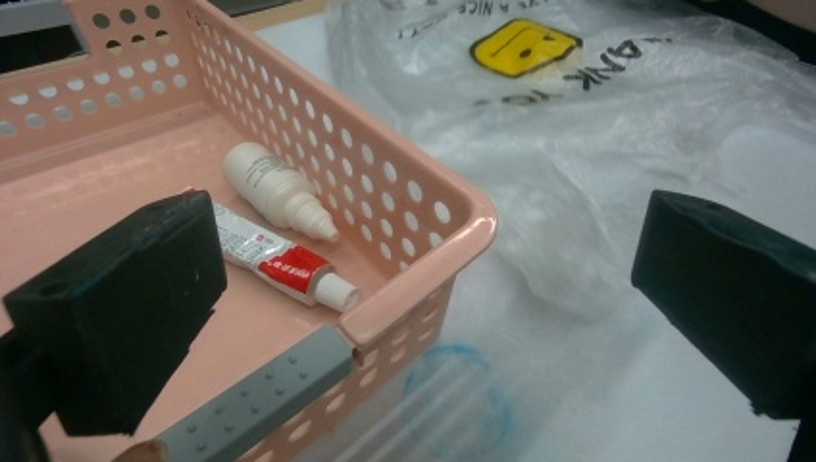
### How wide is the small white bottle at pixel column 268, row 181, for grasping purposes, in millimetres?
28 mm

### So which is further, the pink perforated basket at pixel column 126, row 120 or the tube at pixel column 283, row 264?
the pink perforated basket

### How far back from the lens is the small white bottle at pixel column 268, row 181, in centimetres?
21.8 cm

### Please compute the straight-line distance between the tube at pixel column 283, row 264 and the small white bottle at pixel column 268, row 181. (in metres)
0.049 m

